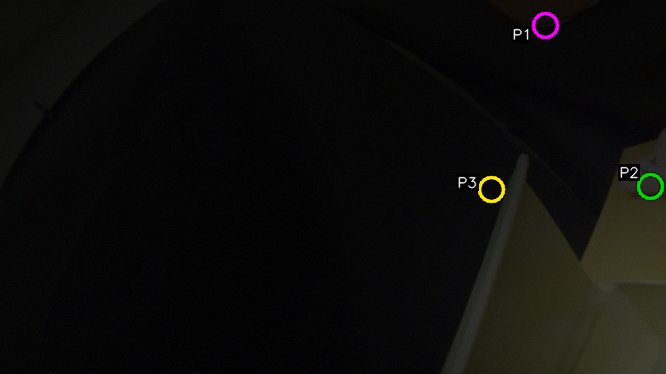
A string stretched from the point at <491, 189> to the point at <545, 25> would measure 19.7 inches.
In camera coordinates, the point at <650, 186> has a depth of 17.5 inches.
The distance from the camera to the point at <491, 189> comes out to 33.9 inches.
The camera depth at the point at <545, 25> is 22.1 inches.
